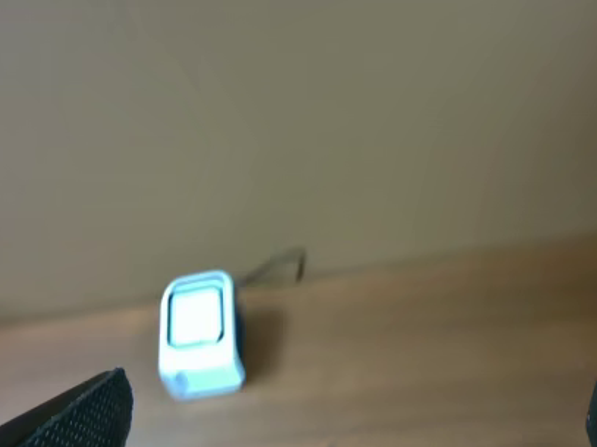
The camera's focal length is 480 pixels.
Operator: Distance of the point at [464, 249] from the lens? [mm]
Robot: The depth is 658 mm.
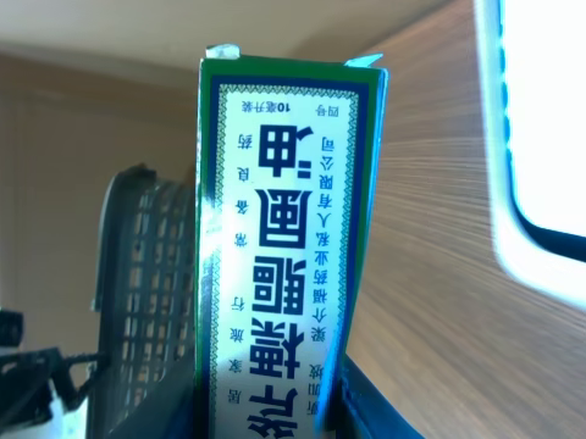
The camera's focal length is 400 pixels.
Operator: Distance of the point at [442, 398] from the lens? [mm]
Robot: The depth is 241 mm.
